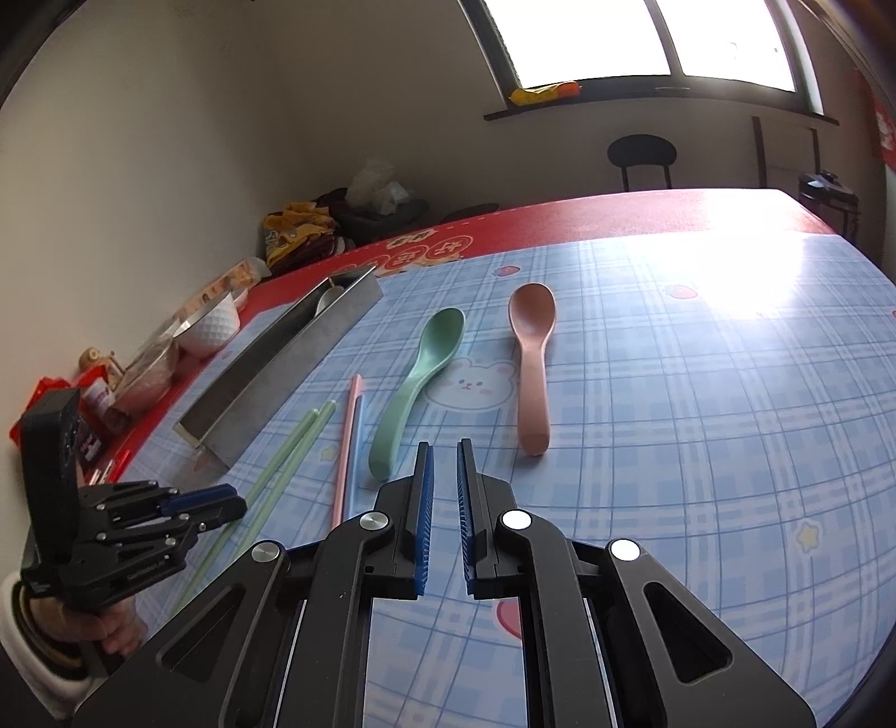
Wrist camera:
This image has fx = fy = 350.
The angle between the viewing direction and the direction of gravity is 55 deg.
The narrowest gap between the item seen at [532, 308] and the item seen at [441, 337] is 0.04 meters.
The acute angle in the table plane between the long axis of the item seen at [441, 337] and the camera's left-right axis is 68 deg.
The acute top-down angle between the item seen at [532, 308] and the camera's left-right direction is 75 deg.
